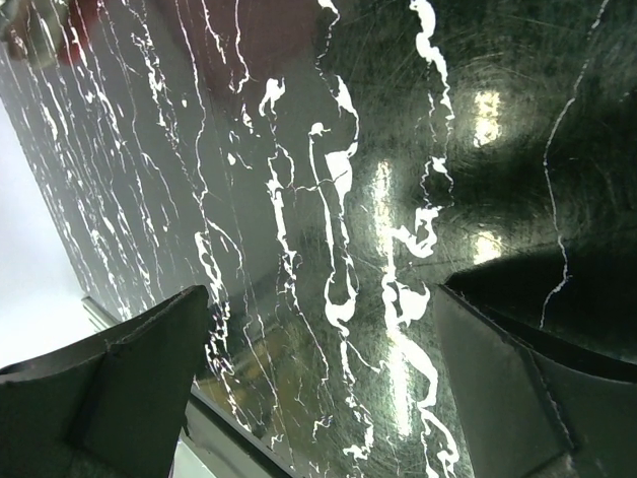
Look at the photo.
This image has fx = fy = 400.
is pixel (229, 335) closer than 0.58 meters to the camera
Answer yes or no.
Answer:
yes
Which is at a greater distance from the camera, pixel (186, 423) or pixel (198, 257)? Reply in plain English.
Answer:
Pixel (186, 423) is the more distant one.
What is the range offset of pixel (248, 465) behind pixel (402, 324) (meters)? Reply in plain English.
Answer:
Around 0.231 meters deeper.
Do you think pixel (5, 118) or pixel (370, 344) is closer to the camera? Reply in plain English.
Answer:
Going with pixel (370, 344).
